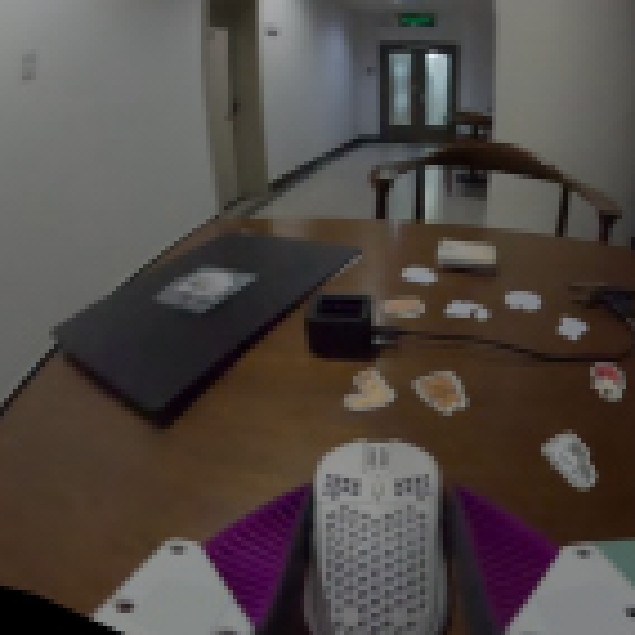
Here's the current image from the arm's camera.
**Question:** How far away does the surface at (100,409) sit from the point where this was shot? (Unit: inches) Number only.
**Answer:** 11.1

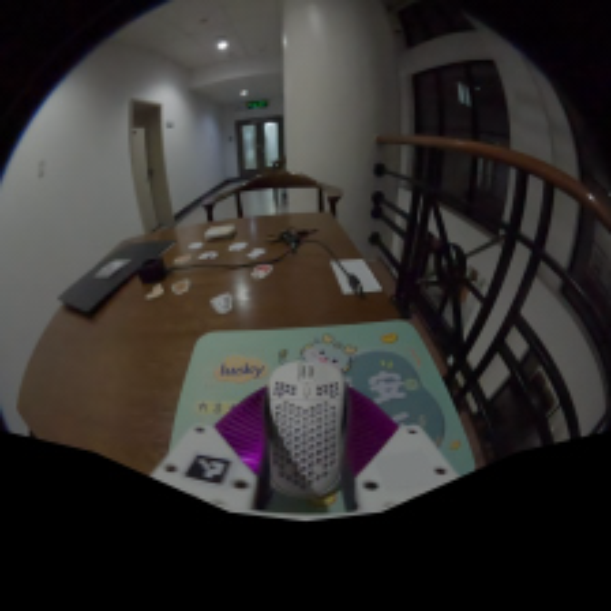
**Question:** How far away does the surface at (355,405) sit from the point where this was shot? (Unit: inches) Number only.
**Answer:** 5.2

